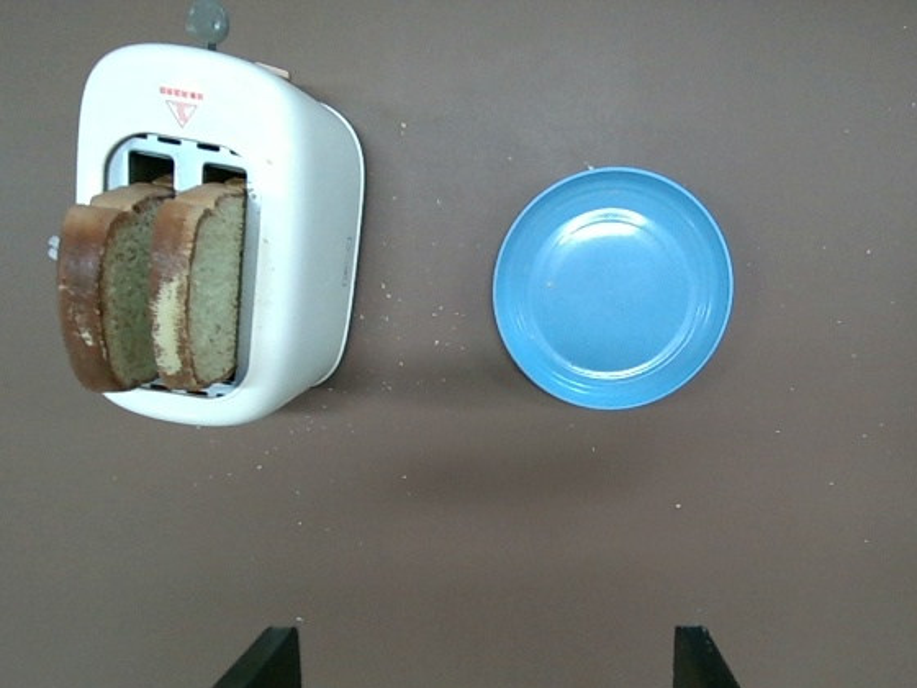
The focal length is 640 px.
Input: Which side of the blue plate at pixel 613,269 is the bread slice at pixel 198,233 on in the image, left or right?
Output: left
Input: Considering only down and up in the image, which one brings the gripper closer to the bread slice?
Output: up
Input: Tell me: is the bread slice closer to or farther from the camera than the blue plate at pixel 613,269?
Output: closer
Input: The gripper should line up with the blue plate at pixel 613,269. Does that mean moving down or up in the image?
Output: up
